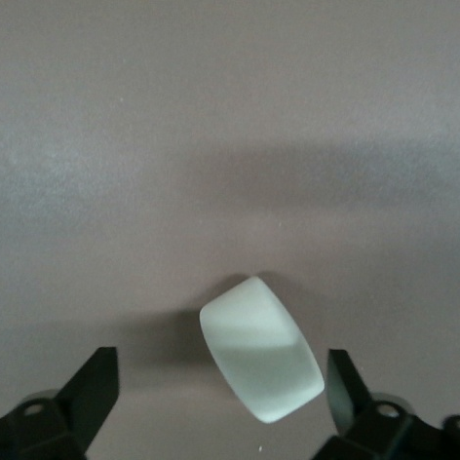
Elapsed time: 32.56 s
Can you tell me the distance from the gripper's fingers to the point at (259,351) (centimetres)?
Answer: 2.5 cm
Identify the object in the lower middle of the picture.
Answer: It is a smooth, whitish, barrel-shaped object with rounded edges, though exactly what it is isn't clear.
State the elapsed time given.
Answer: The elapsed time is 32.56 s.
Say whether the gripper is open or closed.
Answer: It is open.
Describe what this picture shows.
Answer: A smooth, white, barrel-shaped object lies on a plain grey-brown surface, with two black gripper fingers at the bottom edge of the view.
